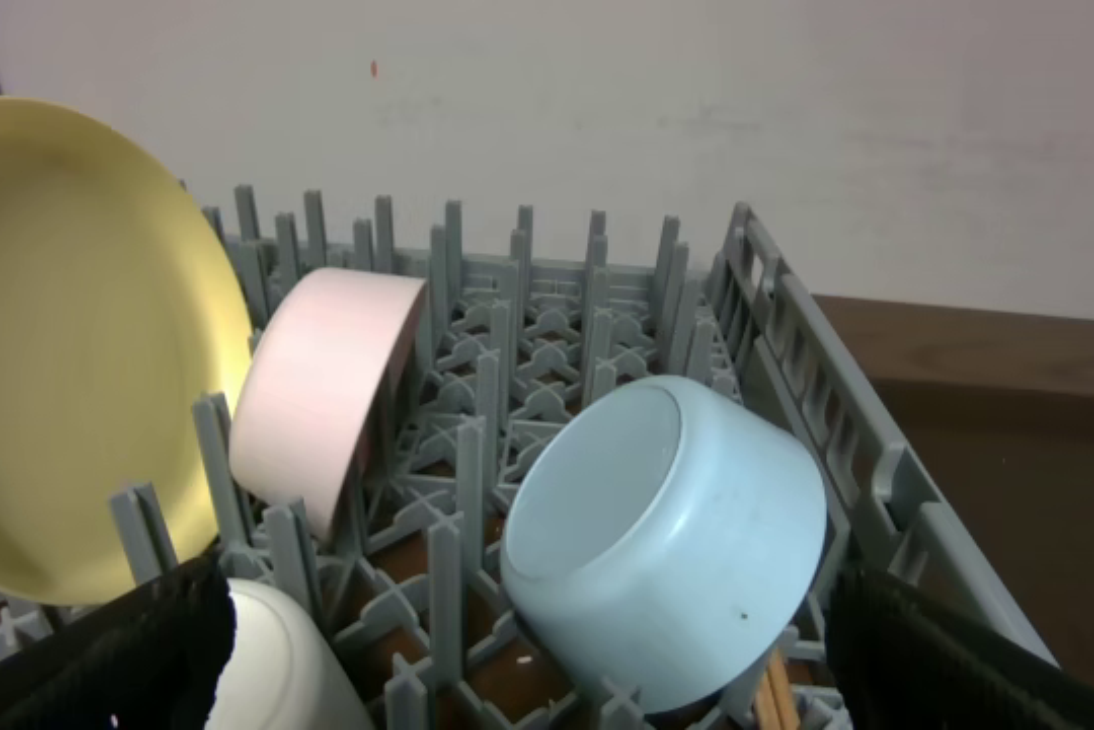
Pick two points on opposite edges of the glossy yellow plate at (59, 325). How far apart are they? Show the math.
Physical size ≈ 17.7 cm
Edge pixels: (58, 108), (58, 603)
Size in pixels = 603 - 108 = 495 px
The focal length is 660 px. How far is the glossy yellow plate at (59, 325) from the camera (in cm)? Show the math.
Depth = focal length × physical size / size in pixels = 660 × 17.7 / 495 = 23.6 cm
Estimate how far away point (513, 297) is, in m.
0.506
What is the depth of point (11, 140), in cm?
22.9
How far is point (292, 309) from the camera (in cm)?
25.2
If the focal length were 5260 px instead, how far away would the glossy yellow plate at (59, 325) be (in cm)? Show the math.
Depth = focal length × physical size / size in pixels = 5260 × 17.7 / 495 = 188.1 cm
